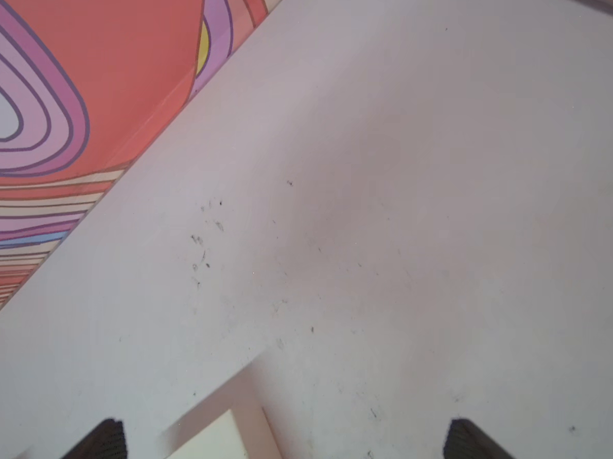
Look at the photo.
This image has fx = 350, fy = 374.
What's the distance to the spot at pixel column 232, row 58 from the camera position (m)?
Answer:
Approx. 0.382 meters.
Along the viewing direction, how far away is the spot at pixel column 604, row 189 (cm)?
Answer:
Approx. 19.1 centimeters.
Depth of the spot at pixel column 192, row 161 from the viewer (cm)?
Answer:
Approx. 35.4 centimeters.
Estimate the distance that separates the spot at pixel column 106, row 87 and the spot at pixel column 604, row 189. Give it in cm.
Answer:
Approx. 44.0 centimeters.
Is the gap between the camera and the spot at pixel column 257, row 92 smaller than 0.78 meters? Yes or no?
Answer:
Yes.
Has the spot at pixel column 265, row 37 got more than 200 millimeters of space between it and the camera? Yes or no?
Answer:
Yes.
